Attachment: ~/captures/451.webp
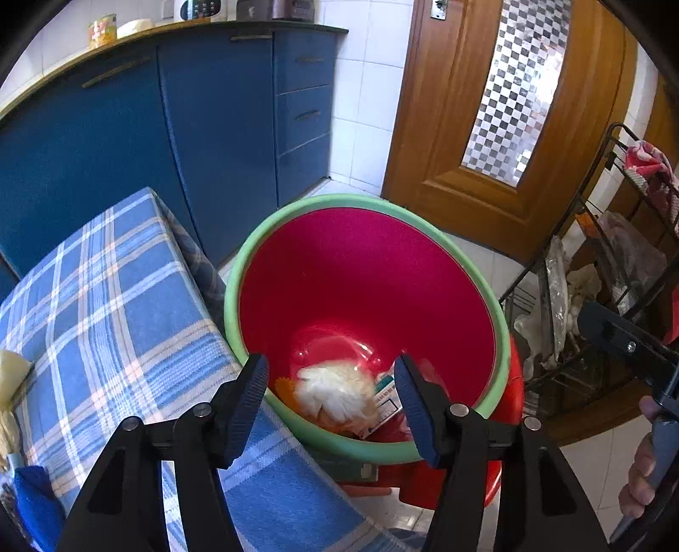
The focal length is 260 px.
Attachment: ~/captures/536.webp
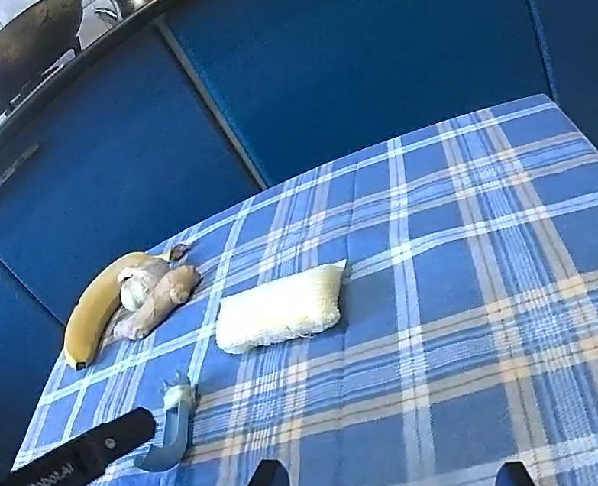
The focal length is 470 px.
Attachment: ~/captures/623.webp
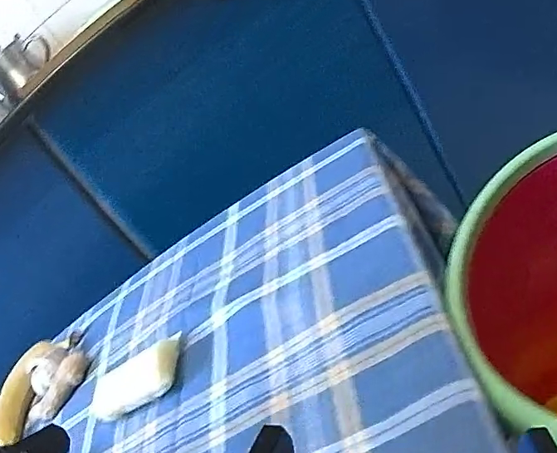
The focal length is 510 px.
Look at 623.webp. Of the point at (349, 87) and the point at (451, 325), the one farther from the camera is the point at (349, 87).
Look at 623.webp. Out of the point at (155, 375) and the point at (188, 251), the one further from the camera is the point at (188, 251).
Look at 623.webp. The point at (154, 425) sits 33.6 centimetres from the camera.
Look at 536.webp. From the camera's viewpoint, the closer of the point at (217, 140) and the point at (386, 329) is the point at (386, 329).
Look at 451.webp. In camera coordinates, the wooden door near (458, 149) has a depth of 78.2 centimetres.
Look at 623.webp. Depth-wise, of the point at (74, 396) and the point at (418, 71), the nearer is the point at (74, 396).
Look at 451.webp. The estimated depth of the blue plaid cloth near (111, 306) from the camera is 15.2 centimetres.
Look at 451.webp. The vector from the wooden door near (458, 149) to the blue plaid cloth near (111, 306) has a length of 104.1 centimetres.
